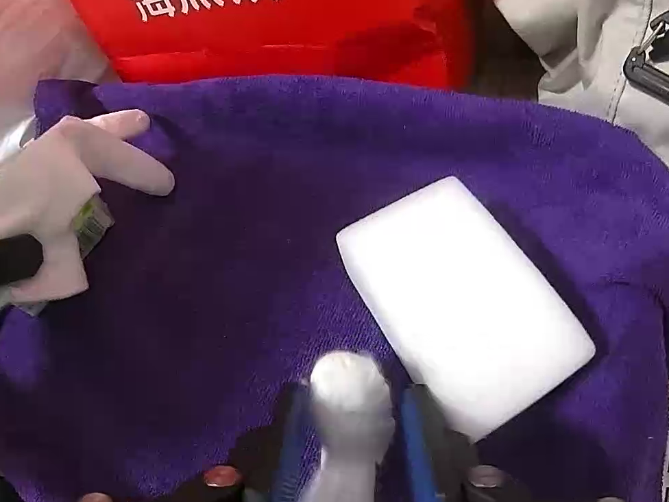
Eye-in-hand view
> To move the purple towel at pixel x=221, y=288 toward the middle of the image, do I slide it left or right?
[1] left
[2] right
2
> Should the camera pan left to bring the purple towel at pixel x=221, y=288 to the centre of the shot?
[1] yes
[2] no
1
